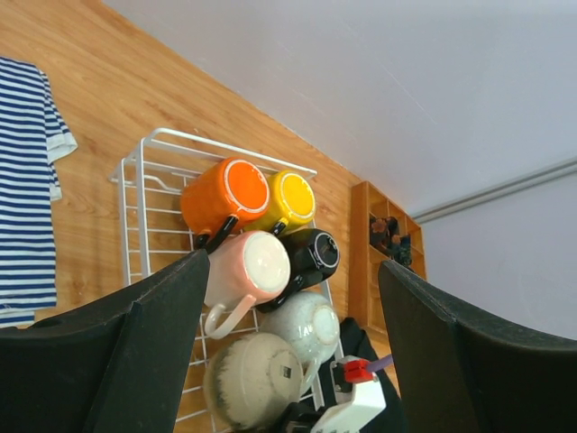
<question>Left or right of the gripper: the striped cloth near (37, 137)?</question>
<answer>Left for the striped cloth near (37, 137).</answer>
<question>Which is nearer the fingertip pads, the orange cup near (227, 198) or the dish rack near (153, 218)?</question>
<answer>It's the orange cup that's closer.</answer>
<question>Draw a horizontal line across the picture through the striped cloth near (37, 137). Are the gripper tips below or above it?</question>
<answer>The gripper tips appear below the striped cloth near (37, 137) in the picture.</answer>
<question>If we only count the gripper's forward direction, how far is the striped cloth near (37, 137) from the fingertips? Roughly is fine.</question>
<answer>Close to 23 centimetres.</answer>
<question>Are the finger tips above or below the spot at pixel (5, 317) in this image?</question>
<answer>In the image, the finger tips are above the spot at pixel (5, 317).</answer>
